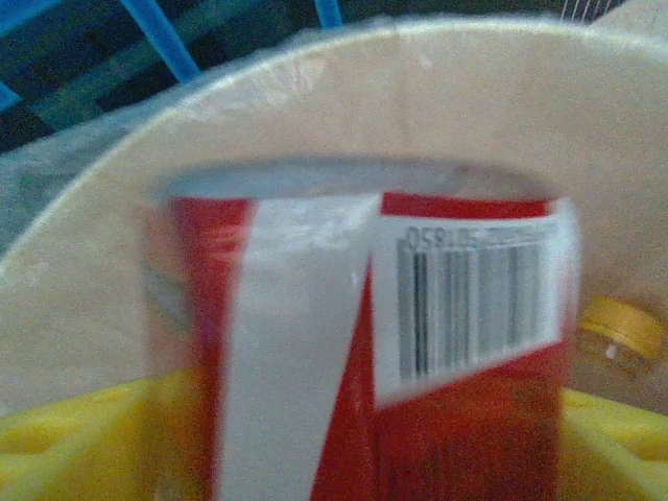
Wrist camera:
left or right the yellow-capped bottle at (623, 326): Right
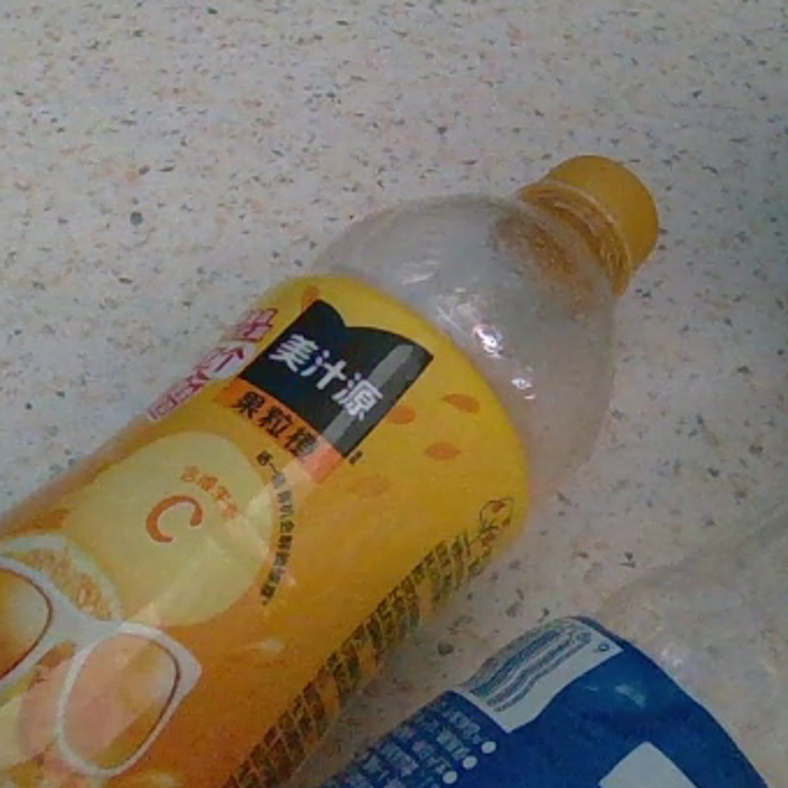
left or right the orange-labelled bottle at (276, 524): Left
